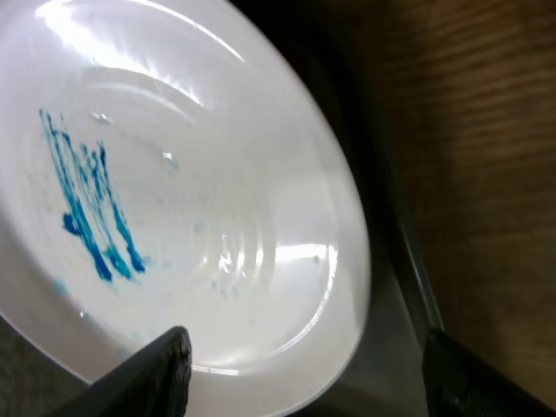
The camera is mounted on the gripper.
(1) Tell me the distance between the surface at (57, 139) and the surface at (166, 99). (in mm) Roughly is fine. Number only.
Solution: 55
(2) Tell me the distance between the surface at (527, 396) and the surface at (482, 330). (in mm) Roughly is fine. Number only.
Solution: 75
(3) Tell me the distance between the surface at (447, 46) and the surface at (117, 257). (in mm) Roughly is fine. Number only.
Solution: 150
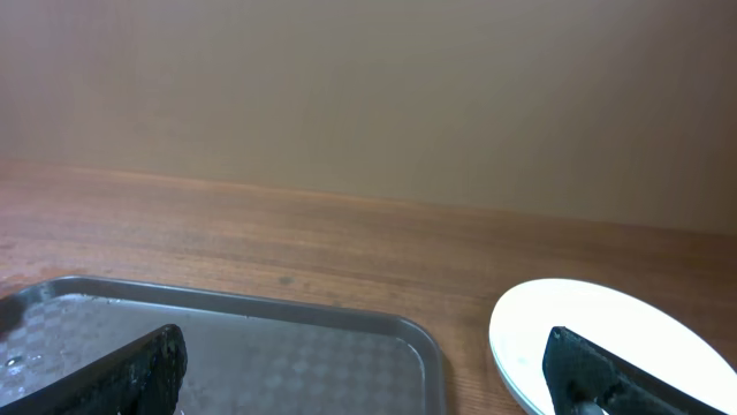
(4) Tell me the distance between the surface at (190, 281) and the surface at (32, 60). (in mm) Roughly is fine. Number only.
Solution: 537
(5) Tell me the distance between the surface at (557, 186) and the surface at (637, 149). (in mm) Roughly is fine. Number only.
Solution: 117
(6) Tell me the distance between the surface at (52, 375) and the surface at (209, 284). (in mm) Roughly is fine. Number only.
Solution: 146
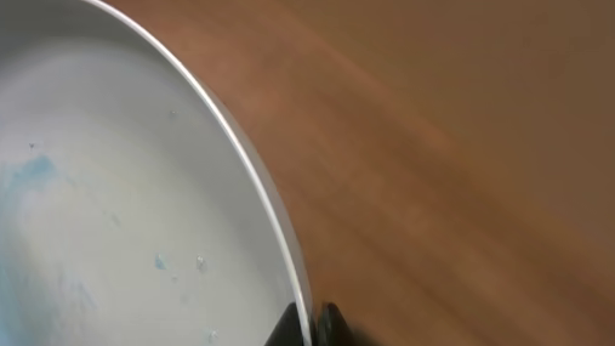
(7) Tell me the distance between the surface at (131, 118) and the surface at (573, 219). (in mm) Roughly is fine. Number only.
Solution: 554
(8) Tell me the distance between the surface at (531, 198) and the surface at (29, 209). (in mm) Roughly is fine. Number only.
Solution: 548
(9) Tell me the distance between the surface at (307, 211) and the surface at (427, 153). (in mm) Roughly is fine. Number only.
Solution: 213
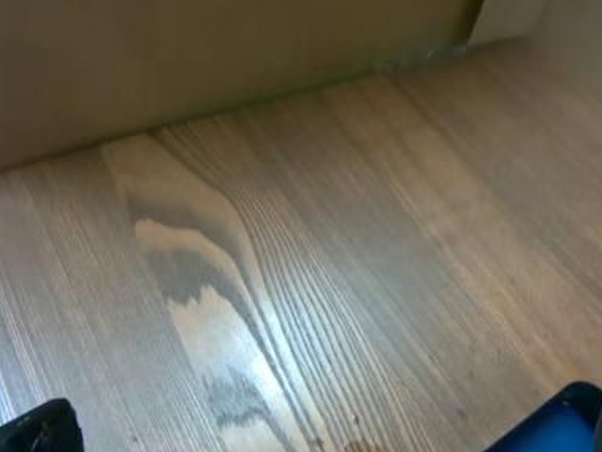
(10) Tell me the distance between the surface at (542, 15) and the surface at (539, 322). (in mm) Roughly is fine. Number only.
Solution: 509
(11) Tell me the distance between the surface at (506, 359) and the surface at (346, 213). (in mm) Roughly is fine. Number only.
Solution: 218
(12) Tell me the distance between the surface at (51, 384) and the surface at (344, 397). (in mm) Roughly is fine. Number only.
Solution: 241
